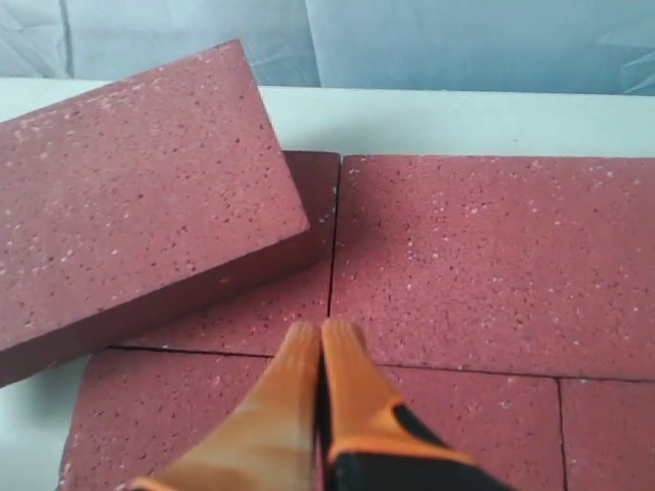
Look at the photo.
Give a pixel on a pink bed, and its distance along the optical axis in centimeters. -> not in frame
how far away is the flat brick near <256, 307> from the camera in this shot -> approx. 26.8 cm
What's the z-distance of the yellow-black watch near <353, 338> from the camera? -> not found
